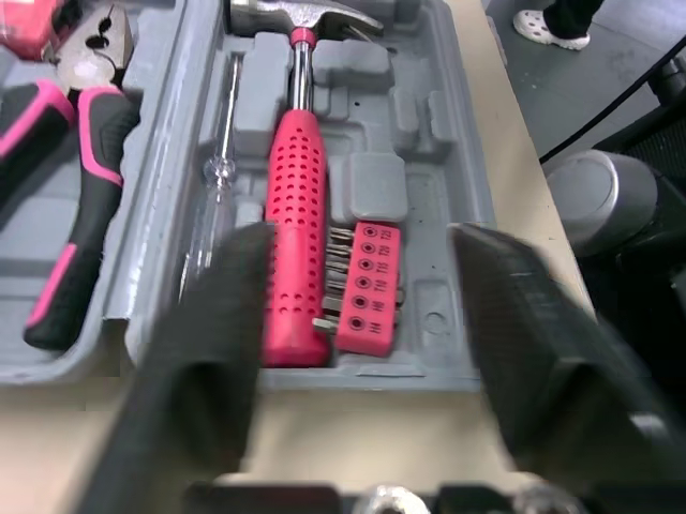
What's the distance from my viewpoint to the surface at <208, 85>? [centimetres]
Approximately 17.5 cm
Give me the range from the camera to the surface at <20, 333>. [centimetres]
Approximately 12.9 cm
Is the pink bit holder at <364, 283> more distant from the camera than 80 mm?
Yes
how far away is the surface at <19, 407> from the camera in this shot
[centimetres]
Approximately 12.9 cm
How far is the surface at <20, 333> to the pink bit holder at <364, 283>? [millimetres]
Approximately 110 mm
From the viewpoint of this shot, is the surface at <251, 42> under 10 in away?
Yes
